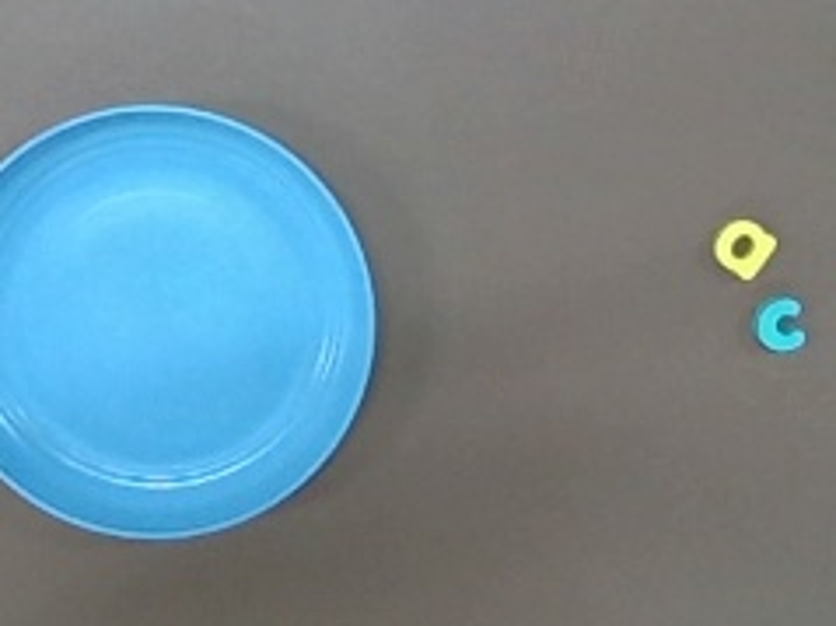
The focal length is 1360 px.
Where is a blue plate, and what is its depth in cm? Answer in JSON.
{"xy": [152, 302], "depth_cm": 62.5}
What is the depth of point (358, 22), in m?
0.619
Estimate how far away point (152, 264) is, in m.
0.623
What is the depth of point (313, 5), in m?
0.617
